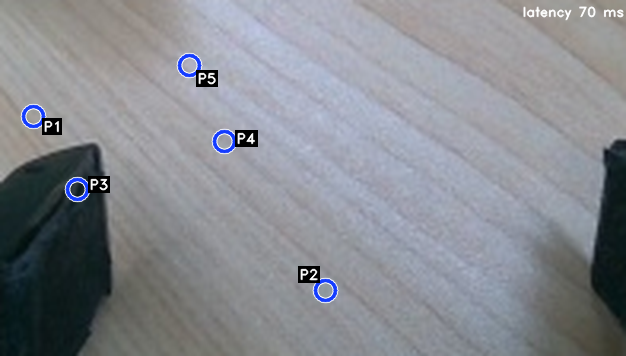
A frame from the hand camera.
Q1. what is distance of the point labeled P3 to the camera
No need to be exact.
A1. 0.07 metres

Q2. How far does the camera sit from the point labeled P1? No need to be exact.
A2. 0.12 metres

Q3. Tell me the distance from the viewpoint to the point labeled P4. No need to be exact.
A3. 0.11 metres

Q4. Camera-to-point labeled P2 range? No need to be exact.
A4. 0.10 metres

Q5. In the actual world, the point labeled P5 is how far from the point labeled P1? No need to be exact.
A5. 0.03 metres

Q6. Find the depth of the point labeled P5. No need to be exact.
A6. 0.12 metres

